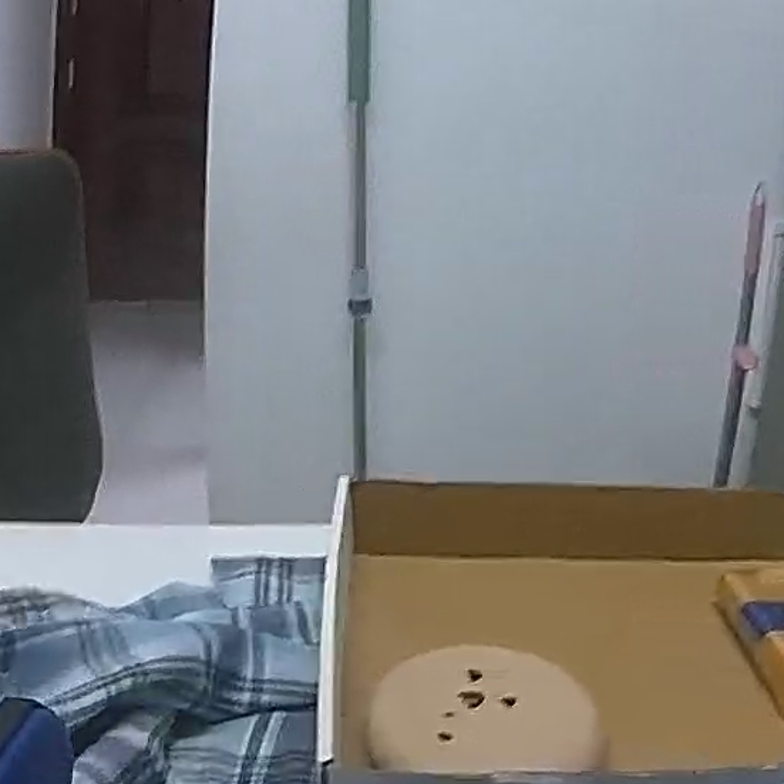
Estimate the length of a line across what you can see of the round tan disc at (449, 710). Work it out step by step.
Physical span ≈ 8.0 cm
Endpoints: (369, 710), (596, 710)
Span in the image = 596 - 369 = 227 px
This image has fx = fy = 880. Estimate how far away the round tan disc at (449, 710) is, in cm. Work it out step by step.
Depth = focal length * physical span / span in the image = 880 * 8.0 / 227 = 31.0 cm
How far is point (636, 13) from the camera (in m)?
1.249
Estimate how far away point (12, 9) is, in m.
3.005
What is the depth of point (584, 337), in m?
1.442
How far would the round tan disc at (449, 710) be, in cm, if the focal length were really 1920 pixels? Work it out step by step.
Depth = focal length * physical span / span in the image = 1920 * 8.0 / 227 = 67.7 cm
